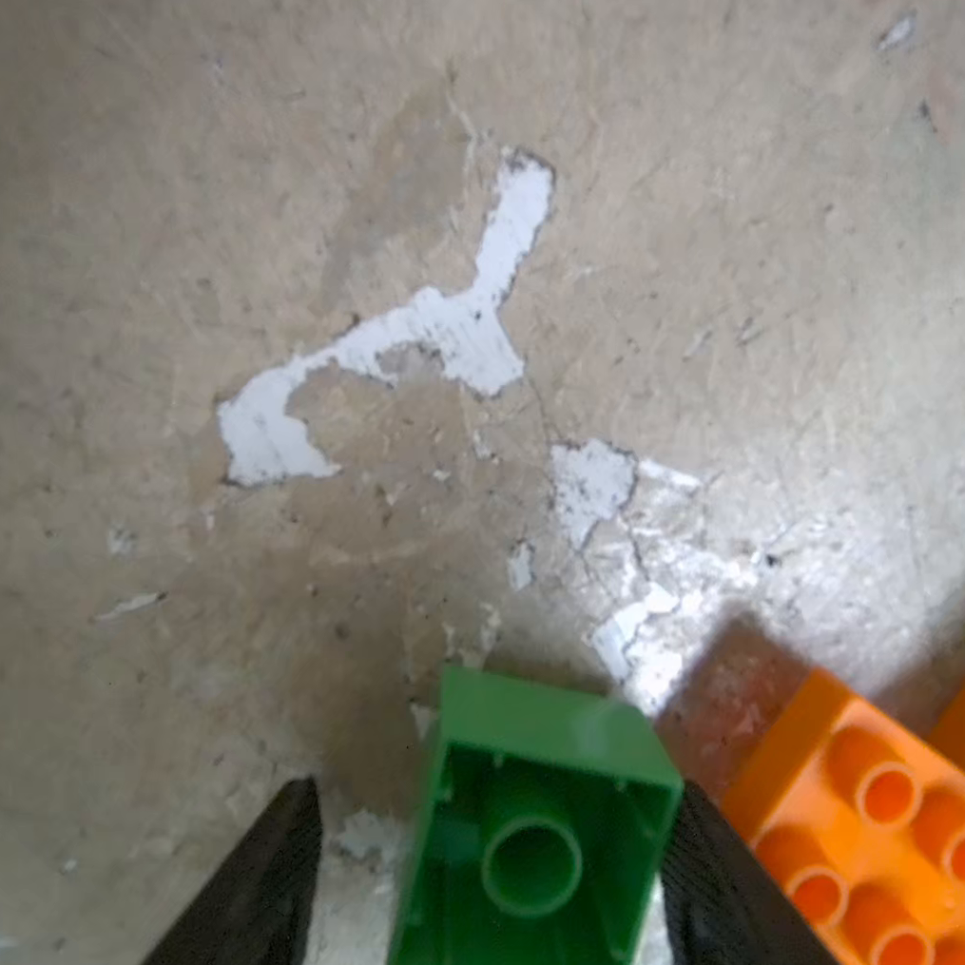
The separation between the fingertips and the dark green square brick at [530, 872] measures 11 mm.
